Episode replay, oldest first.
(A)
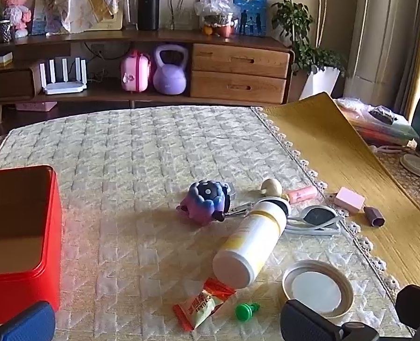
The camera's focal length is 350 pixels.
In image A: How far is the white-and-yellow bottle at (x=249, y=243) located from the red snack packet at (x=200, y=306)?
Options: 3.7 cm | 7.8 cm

7.8 cm

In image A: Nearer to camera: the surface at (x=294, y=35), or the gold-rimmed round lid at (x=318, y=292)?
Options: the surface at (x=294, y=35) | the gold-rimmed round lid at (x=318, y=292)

the gold-rimmed round lid at (x=318, y=292)

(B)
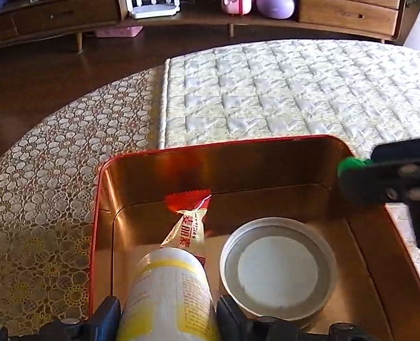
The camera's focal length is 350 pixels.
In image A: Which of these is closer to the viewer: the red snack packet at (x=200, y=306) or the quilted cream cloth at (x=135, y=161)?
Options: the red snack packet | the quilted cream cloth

the red snack packet

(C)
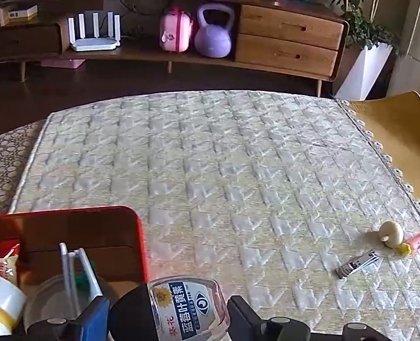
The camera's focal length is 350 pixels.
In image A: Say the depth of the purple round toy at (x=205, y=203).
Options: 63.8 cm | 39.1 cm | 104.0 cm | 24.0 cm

39.1 cm

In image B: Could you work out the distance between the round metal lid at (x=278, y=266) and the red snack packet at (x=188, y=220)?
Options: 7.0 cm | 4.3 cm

7.0 cm

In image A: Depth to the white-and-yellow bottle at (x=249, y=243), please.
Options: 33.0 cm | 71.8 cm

33.0 cm

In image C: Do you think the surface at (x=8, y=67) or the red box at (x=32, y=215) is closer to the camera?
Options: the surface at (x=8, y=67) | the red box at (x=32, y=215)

the red box at (x=32, y=215)

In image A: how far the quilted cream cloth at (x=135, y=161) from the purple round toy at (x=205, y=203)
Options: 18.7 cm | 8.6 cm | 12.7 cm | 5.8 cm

18.7 cm

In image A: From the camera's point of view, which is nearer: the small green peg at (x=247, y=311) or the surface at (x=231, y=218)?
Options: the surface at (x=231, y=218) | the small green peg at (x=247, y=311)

the small green peg at (x=247, y=311)

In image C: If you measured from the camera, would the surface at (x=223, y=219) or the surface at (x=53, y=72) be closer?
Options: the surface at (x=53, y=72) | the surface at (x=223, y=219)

the surface at (x=223, y=219)

